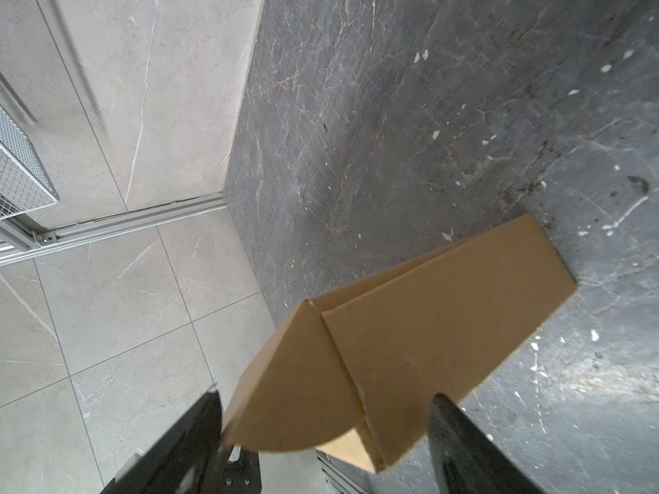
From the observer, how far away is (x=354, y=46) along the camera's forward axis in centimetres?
25.1

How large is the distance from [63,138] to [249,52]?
1.059 feet

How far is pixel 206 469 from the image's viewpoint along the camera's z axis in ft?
0.272

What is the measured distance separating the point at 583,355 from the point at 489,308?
10.5 cm

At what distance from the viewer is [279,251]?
531mm

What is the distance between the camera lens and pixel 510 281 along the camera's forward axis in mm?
145

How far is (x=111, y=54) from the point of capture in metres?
0.358

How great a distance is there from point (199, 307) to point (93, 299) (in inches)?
8.83

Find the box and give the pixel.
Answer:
(438, 307)

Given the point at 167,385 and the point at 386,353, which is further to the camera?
the point at 167,385

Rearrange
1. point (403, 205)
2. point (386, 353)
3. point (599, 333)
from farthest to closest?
point (403, 205) → point (599, 333) → point (386, 353)

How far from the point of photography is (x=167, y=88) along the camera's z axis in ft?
1.407

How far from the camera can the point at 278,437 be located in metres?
0.080

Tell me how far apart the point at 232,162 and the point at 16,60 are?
12.53 inches

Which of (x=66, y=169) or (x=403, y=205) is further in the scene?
(x=66, y=169)

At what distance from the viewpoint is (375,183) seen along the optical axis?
0.279 m

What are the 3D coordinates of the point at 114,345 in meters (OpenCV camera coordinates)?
(-0.486, 0.207, 0.623)

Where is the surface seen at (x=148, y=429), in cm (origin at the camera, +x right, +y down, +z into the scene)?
(-39.9, 37.6, 60.8)
